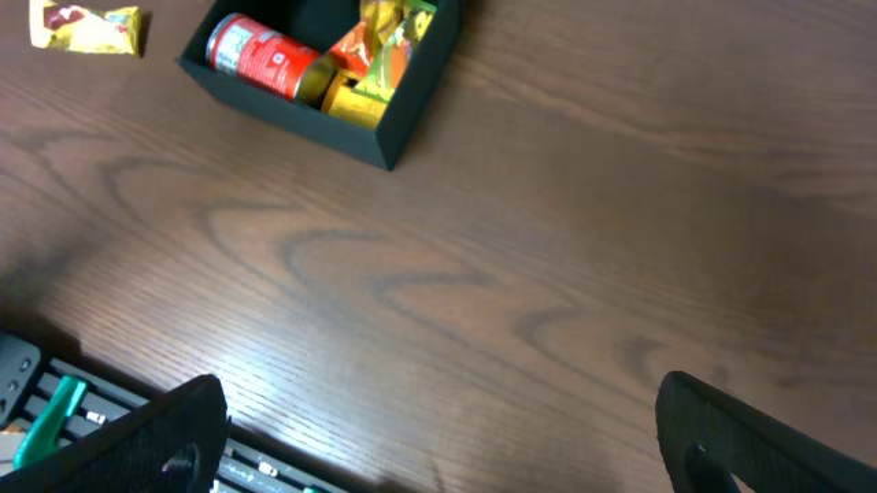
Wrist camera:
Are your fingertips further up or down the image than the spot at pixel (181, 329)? Down
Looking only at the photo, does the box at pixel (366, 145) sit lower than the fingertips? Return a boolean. False
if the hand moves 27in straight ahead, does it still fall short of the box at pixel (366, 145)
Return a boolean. False
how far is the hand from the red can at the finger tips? 15.5in
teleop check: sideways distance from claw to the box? Left 2.4in
